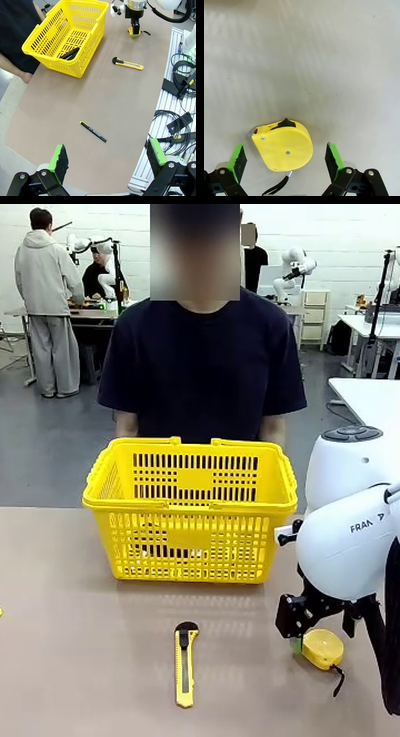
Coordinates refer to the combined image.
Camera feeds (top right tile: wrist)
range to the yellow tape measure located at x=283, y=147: 5.8 in
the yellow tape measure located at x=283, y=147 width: 2.2 in
